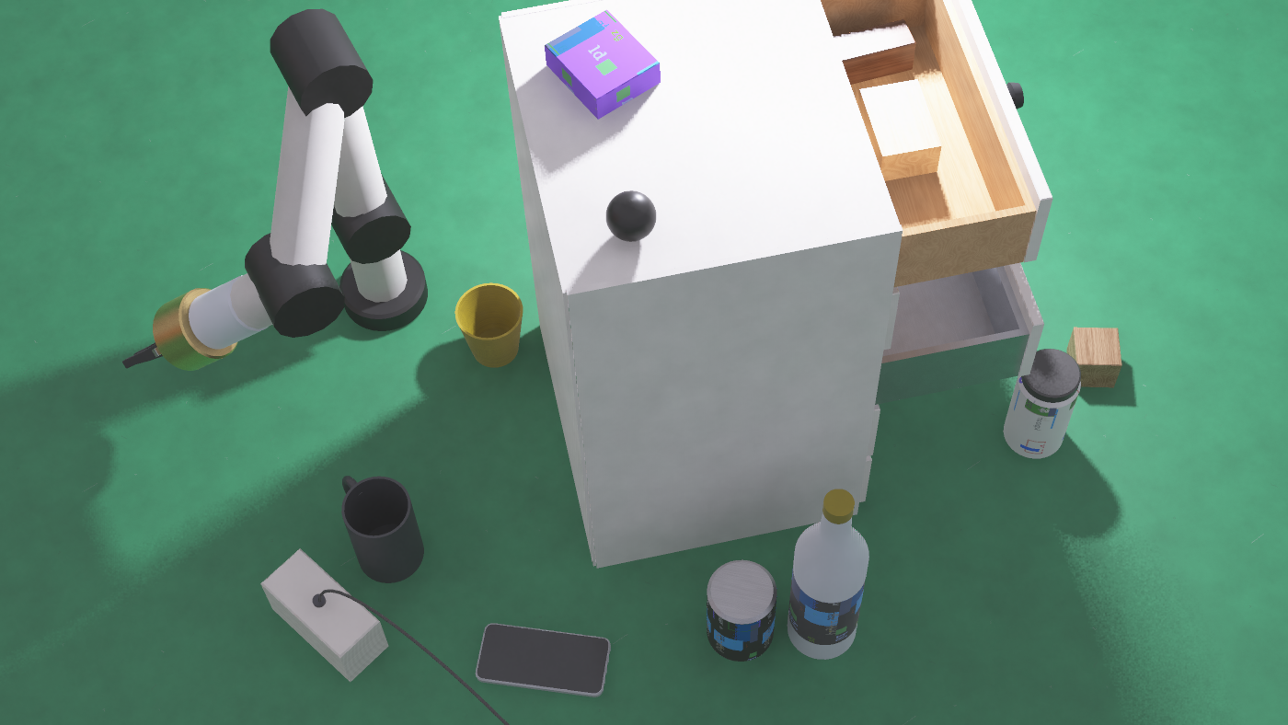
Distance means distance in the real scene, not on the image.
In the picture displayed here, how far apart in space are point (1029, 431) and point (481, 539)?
63.5 cm

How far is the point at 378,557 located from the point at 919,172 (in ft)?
2.373

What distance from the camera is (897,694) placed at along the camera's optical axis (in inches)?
79.59

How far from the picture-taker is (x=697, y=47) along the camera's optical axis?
5.837ft

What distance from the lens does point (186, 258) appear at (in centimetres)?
234.7

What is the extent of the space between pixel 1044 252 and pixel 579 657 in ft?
2.562

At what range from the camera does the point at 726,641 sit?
200.4 cm

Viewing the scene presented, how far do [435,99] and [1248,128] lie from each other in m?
1.060

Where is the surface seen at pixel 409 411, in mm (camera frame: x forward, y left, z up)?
(2222, 279, -59)

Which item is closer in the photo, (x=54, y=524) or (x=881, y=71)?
(x=881, y=71)

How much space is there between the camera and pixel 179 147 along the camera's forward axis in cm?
244.0

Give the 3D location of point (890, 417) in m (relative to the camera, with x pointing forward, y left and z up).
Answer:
(2.202, -0.290, -0.065)

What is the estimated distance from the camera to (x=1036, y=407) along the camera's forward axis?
206.9cm

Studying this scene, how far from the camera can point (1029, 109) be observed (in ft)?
7.997

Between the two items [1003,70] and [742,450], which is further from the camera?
[1003,70]

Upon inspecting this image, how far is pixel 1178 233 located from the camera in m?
2.329

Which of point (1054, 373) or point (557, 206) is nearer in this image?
point (557, 206)

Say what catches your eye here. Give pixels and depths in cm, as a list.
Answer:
- ball (630, 215): 162.7 cm
- bottle (828, 581): 188.1 cm
